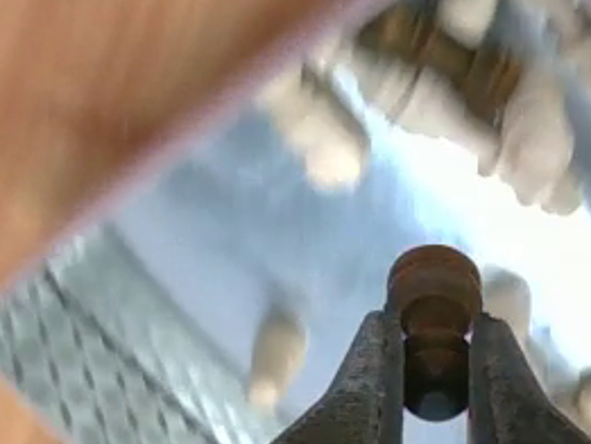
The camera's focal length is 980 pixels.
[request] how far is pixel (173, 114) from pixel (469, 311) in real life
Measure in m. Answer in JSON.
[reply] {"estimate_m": 0.157}
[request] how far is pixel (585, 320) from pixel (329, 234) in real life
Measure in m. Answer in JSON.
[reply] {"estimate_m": 0.079}
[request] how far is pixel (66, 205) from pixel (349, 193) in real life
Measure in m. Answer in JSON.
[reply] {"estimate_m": 0.086}
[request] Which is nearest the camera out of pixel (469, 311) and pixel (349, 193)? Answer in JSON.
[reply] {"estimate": "pixel (469, 311)"}
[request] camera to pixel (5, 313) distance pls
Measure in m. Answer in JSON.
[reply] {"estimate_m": 0.264}
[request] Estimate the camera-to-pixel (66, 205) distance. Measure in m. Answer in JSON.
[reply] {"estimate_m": 0.301}
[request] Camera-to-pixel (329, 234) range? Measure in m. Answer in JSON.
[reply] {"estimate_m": 0.281}
